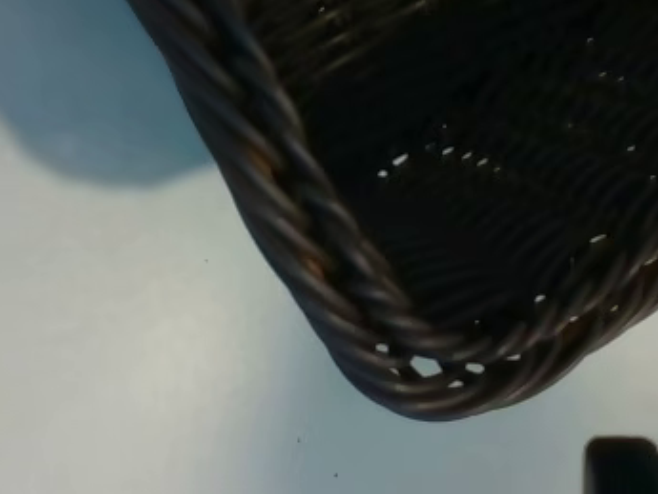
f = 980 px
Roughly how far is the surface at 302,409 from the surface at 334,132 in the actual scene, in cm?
6.6 cm
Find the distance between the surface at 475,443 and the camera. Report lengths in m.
0.229 m
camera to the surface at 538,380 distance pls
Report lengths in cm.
12.8 cm
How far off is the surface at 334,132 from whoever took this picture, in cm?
16.2 cm
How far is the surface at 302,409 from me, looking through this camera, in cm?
20.4 cm
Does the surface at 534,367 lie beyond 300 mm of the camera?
no
